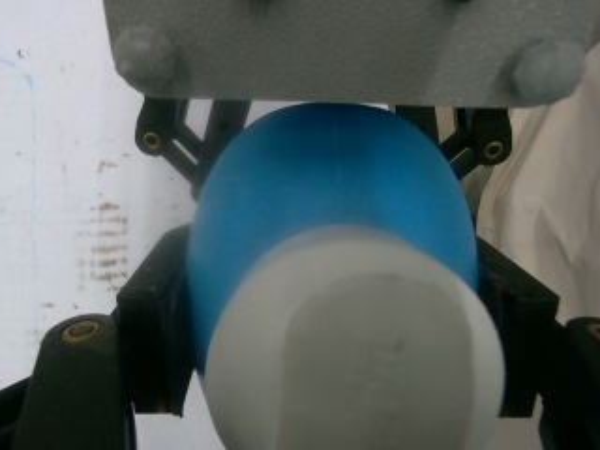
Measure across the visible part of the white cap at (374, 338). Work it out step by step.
Real span ~ 4.3 cm
Endpoints: (212, 338), (497, 338)
Span in the image = 497 - 212 = 285 px
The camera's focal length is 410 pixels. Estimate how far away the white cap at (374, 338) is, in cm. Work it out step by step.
Depth = focal length * real span / span in the image = 410 * 4.3 / 285 = 6.2 cm
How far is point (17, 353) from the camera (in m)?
0.329
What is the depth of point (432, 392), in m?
0.059
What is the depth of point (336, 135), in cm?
8.0
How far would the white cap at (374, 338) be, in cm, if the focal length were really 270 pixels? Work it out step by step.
Depth = focal length * real span / span in the image = 270 * 4.3 / 285 = 4.1 cm
